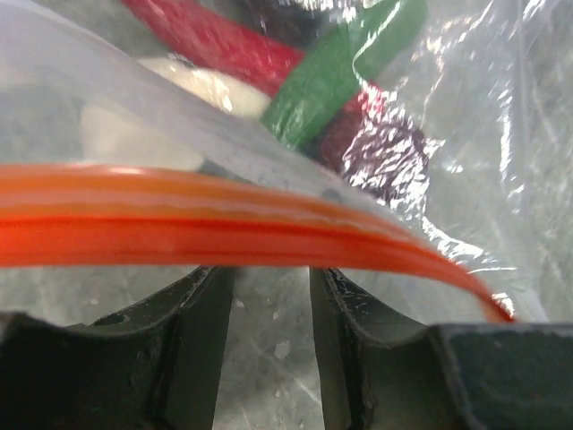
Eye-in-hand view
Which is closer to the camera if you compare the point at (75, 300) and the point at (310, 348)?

point at (75, 300)

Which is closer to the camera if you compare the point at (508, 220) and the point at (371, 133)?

point at (371, 133)

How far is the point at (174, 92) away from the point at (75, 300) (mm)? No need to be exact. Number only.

93

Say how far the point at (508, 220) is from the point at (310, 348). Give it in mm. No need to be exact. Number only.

154

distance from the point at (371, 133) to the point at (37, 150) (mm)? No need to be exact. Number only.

137

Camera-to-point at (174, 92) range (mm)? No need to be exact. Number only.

148

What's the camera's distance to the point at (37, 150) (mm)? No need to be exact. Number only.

142

